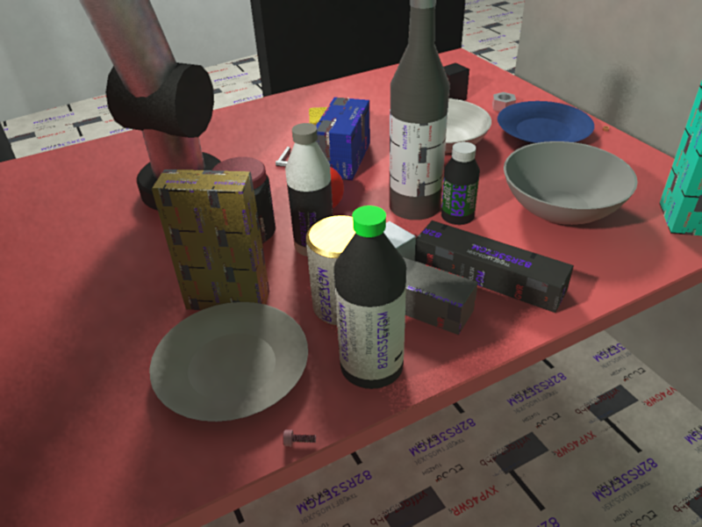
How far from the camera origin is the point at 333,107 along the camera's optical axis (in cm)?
98.3

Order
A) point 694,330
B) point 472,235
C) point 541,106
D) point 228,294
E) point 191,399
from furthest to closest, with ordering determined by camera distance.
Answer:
point 694,330 → point 541,106 → point 472,235 → point 228,294 → point 191,399

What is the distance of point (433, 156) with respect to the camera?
0.82 metres

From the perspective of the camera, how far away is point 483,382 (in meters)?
0.67

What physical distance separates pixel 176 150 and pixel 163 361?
341 mm

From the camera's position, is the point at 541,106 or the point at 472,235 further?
the point at 541,106

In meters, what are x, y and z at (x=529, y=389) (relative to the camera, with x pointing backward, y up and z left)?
(-1.390, -0.284, -0.403)

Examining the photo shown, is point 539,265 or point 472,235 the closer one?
point 539,265

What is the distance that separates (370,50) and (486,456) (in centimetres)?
138.0

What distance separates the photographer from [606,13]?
1214 millimetres

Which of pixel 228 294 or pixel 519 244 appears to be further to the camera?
pixel 519 244

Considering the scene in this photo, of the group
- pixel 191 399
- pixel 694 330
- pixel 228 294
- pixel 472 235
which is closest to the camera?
pixel 191 399

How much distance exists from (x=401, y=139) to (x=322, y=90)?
18.76 inches

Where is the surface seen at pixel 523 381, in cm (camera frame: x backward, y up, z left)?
(-140.7, -27.0, -39.4)

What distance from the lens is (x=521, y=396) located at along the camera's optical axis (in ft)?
4.51

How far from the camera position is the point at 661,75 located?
1153 mm

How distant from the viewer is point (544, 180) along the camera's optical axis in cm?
92.3

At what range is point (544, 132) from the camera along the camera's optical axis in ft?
3.46

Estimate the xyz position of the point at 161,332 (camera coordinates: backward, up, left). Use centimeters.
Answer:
(-72.1, -8.1, 22.1)

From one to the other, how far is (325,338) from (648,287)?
0.40 m

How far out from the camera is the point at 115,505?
555 mm

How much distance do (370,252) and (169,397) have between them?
260 millimetres

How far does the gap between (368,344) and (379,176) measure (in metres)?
0.42
